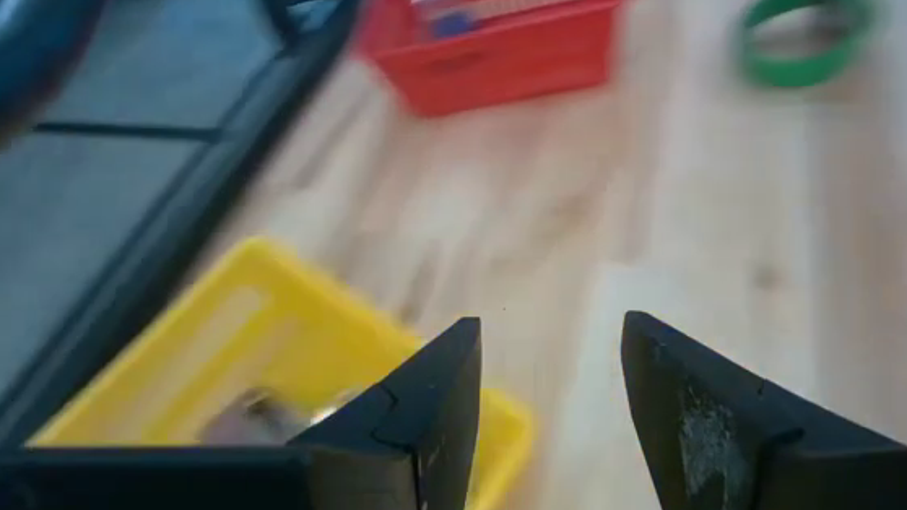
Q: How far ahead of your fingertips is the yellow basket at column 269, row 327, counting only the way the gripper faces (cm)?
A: 11.4 centimeters
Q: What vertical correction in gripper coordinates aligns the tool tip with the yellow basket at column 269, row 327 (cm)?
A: 6.2 centimeters down
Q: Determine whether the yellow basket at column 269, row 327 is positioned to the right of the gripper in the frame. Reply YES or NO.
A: NO
